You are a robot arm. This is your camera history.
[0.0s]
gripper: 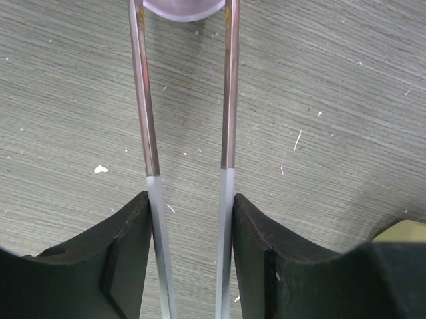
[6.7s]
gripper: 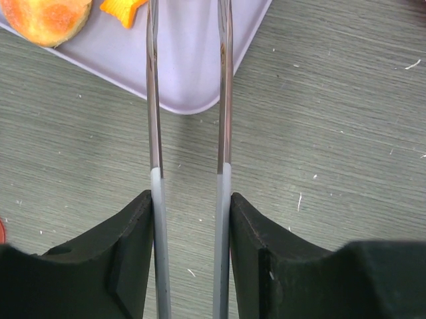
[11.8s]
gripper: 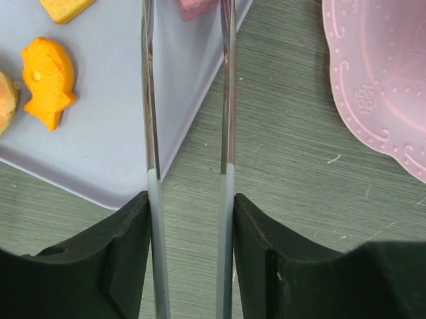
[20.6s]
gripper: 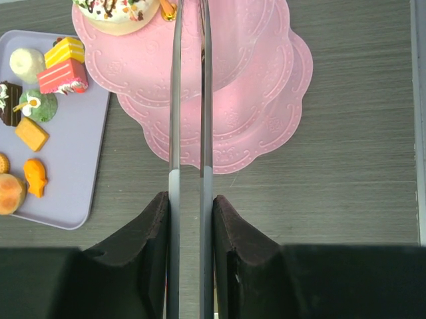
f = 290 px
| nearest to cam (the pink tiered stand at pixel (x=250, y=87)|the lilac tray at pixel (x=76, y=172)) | the pink tiered stand |
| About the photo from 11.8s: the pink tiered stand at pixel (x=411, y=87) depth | 231 millimeters |
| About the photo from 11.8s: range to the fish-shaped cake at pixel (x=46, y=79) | 195 millimeters |
